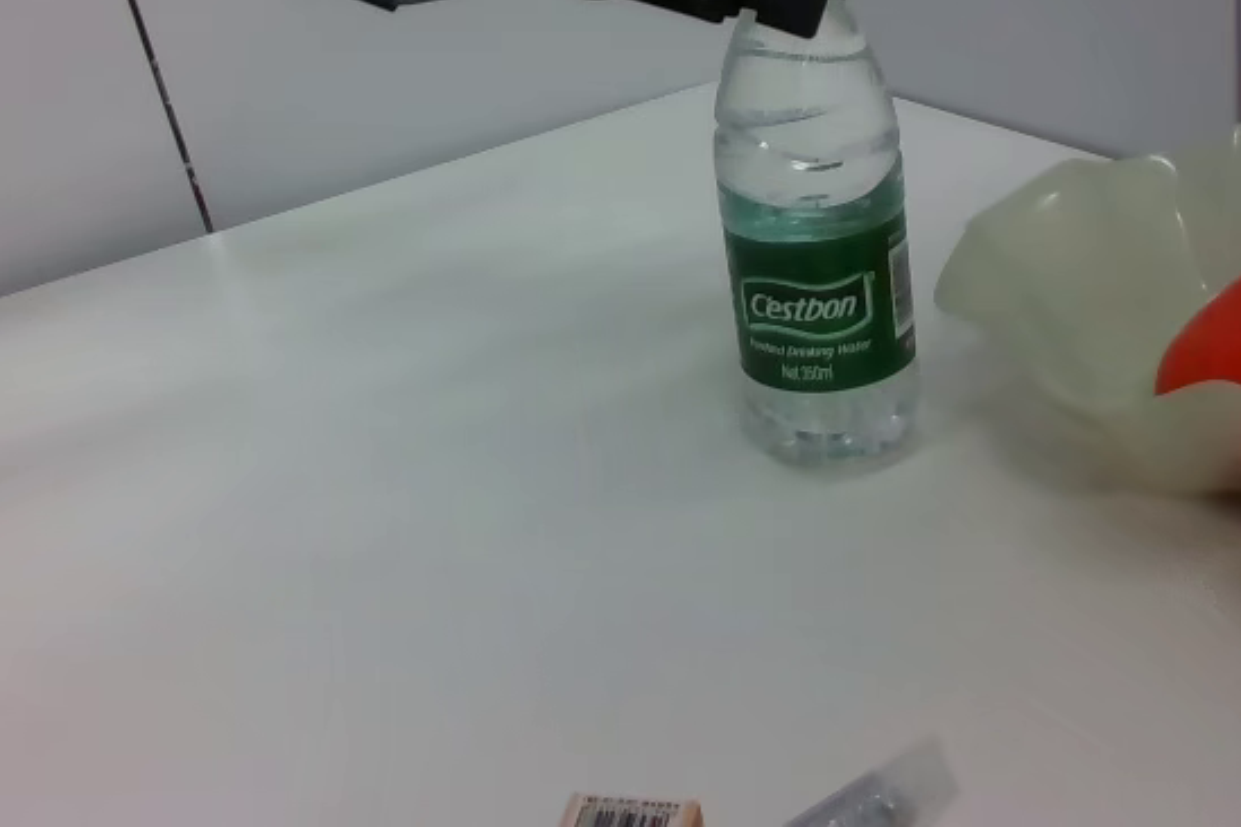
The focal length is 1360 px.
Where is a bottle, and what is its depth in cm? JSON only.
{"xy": [808, 138], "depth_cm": 41.7}
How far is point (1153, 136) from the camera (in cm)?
64.8
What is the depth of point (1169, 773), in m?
0.318
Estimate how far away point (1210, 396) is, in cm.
35.7
